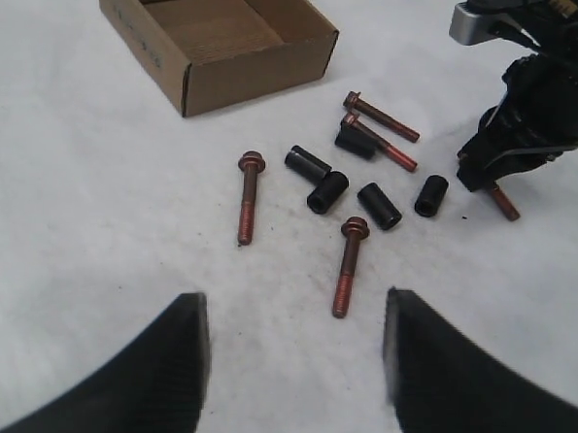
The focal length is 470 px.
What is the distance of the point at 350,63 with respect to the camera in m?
0.480

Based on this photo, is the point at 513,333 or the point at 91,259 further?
the point at 513,333

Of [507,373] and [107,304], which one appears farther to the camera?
[107,304]

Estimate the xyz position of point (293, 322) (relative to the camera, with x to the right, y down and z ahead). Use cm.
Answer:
(0.3, 6.7, 30.1)

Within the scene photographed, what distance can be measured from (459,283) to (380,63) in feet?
0.834

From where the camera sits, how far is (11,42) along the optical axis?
0.381m

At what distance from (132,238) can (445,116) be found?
319mm

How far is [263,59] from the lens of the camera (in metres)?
0.380

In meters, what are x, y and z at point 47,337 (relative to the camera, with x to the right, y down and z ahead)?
(-0.130, 0.065, 0.260)

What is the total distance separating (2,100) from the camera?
13.57 inches

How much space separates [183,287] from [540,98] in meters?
0.275

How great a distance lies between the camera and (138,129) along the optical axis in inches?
14.19

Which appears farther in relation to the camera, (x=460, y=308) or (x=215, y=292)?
(x=460, y=308)

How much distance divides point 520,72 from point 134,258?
0.296 meters

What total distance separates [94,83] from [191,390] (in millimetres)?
336

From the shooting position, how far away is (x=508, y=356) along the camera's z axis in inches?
12.81

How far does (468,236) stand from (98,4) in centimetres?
38.7

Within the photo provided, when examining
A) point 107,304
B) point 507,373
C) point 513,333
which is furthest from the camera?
point 513,333

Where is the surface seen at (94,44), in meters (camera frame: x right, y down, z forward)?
(-0.166, -0.148, 0.403)

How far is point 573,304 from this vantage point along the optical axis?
14.40 inches

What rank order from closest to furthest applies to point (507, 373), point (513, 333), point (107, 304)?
1. point (507, 373)
2. point (107, 304)
3. point (513, 333)

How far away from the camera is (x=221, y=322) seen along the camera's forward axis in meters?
0.289

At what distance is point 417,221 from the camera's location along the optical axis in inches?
14.81
